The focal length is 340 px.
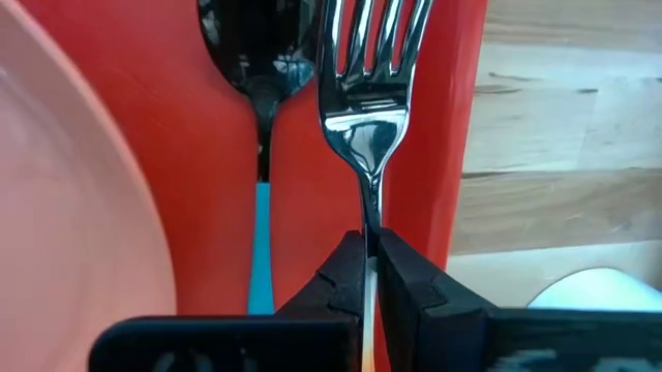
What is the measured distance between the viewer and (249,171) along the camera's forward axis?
13.2 centimetres

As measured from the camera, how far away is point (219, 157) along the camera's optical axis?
0.420 feet

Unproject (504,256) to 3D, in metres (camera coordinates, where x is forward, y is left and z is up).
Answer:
(0.177, -0.089, -0.037)

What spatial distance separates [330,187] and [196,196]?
5.3cm

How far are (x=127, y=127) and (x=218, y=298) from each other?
79 millimetres

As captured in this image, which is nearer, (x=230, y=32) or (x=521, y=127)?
(x=230, y=32)

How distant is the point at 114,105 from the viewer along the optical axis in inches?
4.54

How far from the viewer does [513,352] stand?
36 millimetres

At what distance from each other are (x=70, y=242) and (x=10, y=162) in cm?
3.3

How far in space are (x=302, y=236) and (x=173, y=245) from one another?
0.053m

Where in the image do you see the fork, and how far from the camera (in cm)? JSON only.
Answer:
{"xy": [364, 114], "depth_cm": 10.3}

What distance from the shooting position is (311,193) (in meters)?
0.140

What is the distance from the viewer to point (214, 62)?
11.3cm

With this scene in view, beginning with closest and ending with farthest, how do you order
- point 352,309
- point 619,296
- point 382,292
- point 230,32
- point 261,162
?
point 352,309
point 382,292
point 230,32
point 261,162
point 619,296

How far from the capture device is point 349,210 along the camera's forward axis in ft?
0.476

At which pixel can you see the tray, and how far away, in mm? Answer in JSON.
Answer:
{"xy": [434, 123], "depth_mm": 124}

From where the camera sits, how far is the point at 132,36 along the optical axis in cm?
11.0

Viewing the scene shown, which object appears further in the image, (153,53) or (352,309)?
(153,53)

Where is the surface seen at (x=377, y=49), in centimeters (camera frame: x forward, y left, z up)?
(9.8, -1.2, 4.1)

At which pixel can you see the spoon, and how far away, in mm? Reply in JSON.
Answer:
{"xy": [259, 123], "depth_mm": 124}
